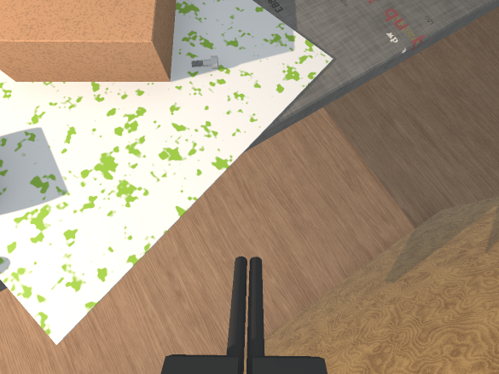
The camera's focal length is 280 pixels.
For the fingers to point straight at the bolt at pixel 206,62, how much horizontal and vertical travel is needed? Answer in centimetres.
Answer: 4.2 left, 4.6 up
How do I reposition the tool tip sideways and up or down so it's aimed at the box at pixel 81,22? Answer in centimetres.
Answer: 12.8 left, 7.7 up
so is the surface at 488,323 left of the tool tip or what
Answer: no
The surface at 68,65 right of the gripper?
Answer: no
